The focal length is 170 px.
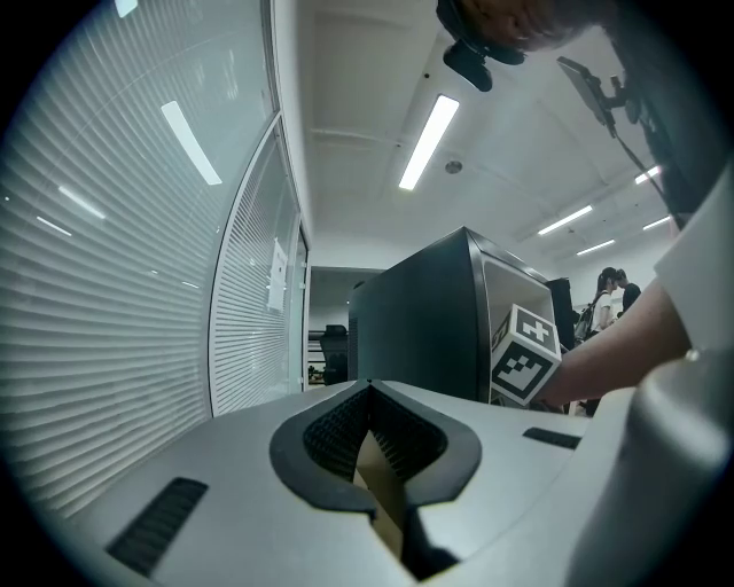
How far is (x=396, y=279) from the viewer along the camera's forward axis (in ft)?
0.838

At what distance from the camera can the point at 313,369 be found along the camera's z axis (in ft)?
9.045

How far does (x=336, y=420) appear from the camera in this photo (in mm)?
75

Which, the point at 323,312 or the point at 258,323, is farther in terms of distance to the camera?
the point at 323,312

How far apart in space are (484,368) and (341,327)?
268.4 centimetres

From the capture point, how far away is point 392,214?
120.92 inches

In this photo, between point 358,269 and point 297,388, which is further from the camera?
point 358,269

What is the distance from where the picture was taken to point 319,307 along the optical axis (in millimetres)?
3174

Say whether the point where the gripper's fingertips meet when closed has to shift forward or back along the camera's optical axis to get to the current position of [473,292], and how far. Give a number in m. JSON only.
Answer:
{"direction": "forward", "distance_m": 0.029}

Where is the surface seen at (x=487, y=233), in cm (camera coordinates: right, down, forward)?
(273.1, -140.6, 328.6)

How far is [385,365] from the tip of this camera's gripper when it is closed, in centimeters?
16.5

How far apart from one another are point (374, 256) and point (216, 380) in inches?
104.61

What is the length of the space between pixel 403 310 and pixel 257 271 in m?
0.904

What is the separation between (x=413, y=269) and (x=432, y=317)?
0.068m

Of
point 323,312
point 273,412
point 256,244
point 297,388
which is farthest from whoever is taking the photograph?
point 323,312

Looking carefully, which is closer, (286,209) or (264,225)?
(264,225)

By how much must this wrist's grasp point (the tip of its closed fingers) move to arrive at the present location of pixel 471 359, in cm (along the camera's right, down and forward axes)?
(8.5, 0.2, 2.3)

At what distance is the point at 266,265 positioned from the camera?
97.9cm

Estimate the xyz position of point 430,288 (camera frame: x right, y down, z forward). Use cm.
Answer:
(7.3, -0.9, 18.7)

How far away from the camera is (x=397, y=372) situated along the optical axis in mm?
232

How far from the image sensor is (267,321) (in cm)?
101.7

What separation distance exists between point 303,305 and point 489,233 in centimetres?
408.2

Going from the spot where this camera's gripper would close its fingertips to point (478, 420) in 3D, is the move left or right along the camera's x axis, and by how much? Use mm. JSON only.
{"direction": "right", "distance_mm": 39}

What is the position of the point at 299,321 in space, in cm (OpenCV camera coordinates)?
(-93.6, 36.5, 236.2)

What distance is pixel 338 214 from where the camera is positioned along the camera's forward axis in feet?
9.508

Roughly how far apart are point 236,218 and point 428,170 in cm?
266.0

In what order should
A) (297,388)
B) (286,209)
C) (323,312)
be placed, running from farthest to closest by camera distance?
(323,312), (297,388), (286,209)
